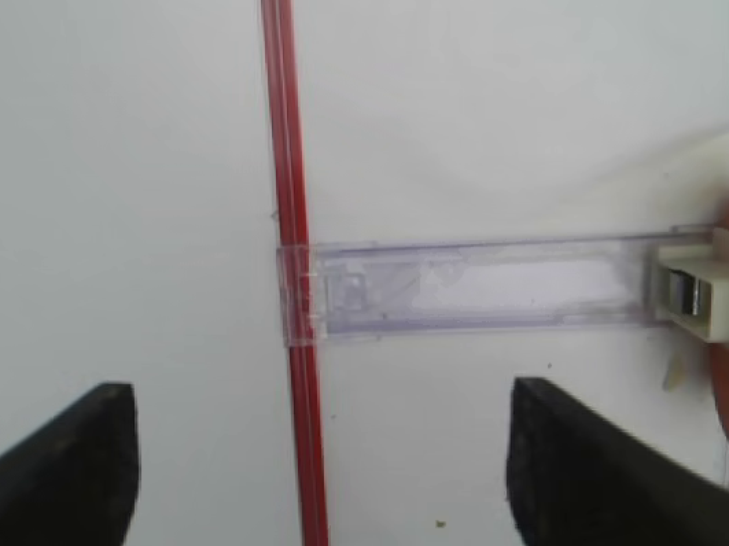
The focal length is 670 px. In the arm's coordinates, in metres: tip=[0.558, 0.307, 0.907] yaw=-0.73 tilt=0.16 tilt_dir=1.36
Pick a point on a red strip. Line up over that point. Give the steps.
Red strip: at (312, 465)
Spot straight below the gripper: (347, 263)
Gap right in the image ≈ -0.014 m
Gap up in the image ≈ -0.085 m
Image right, in the arm's axes = (cos(yaw), sin(yaw)) = (cos(-0.73), sin(-0.73)) = (0.745, -0.667)
Image up, in the arm's axes = (-sin(yaw), cos(yaw)) = (0.667, 0.745)
Move = gap right × image right + gap up × image up = -0.014 × (0.745, -0.667) + (-0.085) × (0.667, 0.745) = (-0.067, -0.054) m
New position = tip + move = (0.558, 0.307) + (-0.067, -0.054) = (0.491, 0.253) m
Length of the move = √((-0.067)² + (-0.054)²) = 0.086 m
Lined up before the move (within 0.02 m)? 0.086 ≥ 0.02, so no
